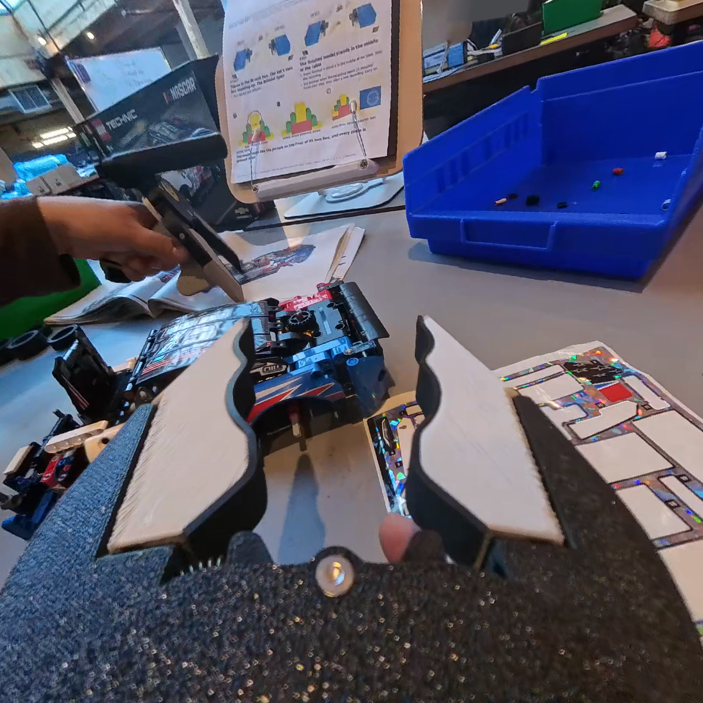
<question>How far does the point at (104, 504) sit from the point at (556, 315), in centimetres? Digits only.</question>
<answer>28</answer>
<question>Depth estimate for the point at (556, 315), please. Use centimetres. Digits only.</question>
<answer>26</answer>
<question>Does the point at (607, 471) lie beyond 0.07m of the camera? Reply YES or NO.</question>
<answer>YES</answer>
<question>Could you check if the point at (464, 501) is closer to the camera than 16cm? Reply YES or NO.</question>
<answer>YES</answer>
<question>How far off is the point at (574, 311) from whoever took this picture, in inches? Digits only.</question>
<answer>10</answer>
